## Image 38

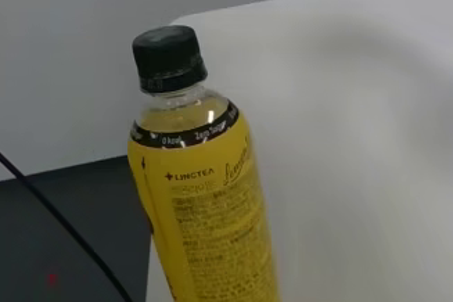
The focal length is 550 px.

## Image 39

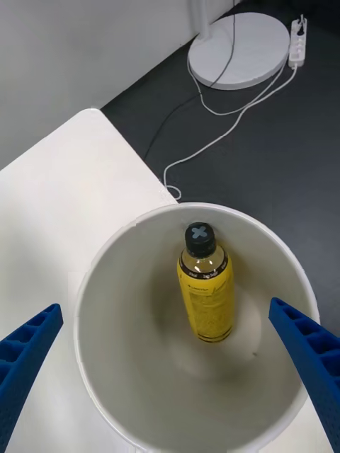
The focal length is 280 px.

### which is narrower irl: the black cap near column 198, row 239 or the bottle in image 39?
black cap

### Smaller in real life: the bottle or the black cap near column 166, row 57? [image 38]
black cap

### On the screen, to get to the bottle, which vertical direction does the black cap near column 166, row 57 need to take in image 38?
down

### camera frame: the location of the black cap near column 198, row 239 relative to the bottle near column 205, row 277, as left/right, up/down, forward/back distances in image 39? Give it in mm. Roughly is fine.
left 10, up 41 and back 18

